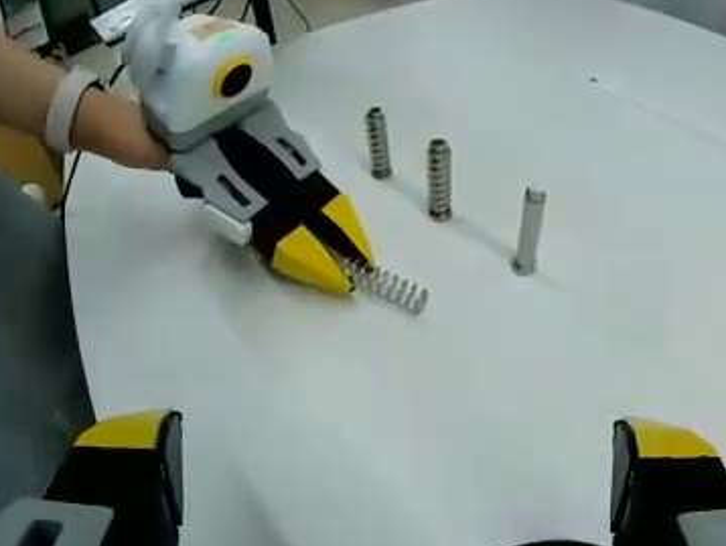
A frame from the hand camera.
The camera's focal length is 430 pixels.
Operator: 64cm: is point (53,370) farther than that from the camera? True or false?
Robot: False
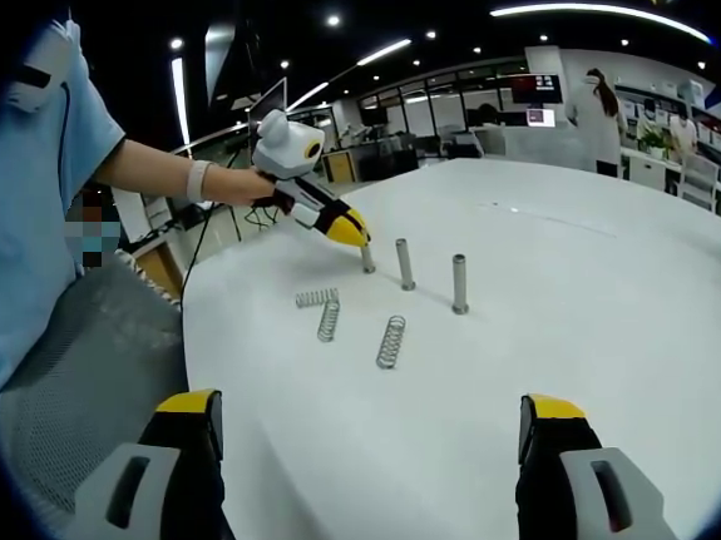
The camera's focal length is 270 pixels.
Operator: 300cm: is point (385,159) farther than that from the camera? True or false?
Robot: True
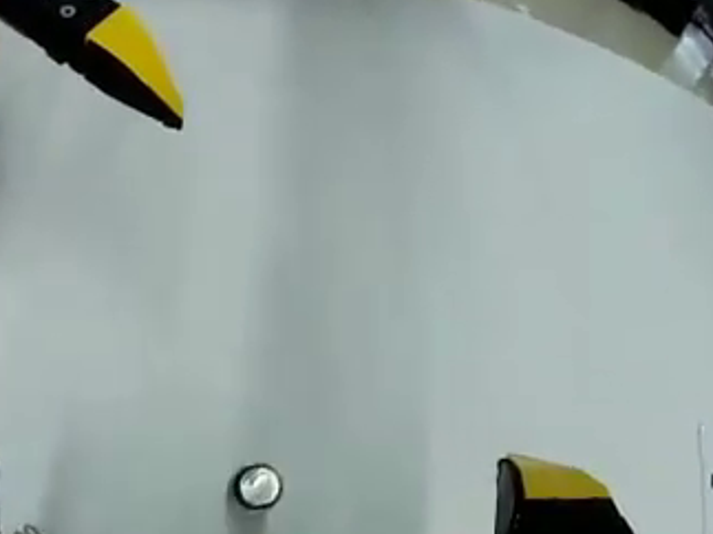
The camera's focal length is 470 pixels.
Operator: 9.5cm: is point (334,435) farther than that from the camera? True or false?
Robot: True
